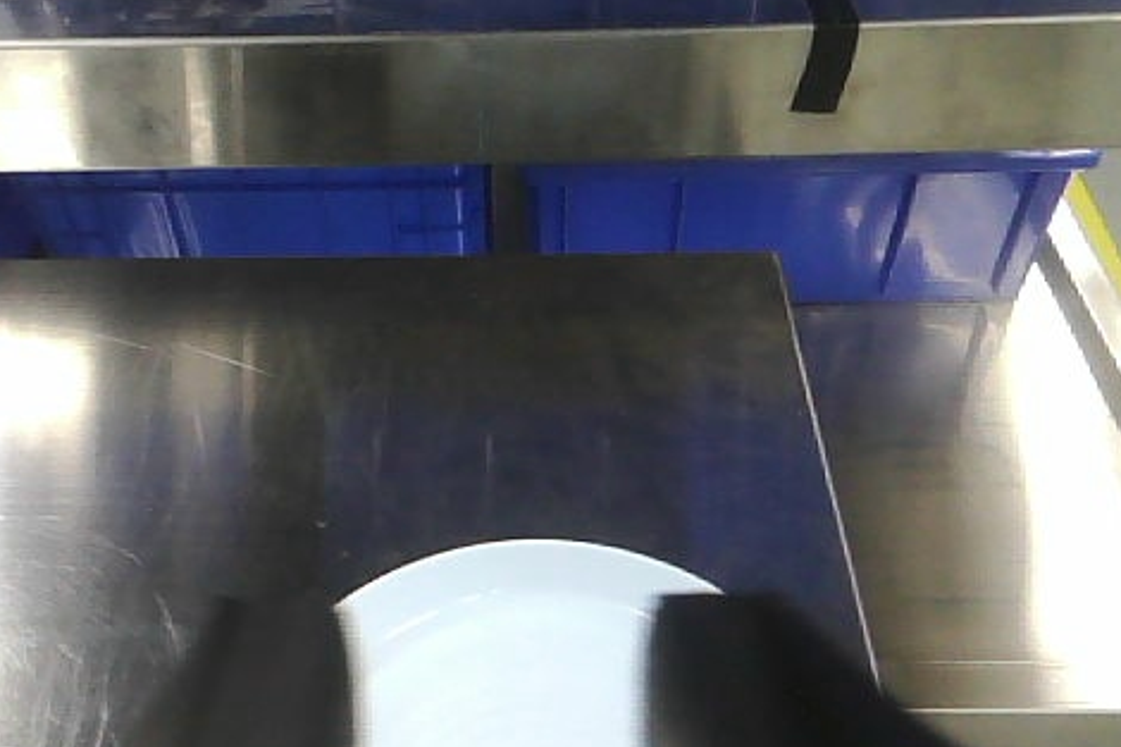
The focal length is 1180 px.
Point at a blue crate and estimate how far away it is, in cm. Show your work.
Location: (924, 227)
Edge pixels: (536, 237), (1044, 225)
Size in pixels = sqrt((1044 - 536)**2 + (237 - 225)**2) = 508 px
True size ~ 44.1 cm
Depth = focal length * true size / size in pixels = 1180 * 44.1 / 508 = 102.4 cm
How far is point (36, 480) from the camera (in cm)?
42.7
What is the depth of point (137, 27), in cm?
45.9
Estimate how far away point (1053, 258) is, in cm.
109.1
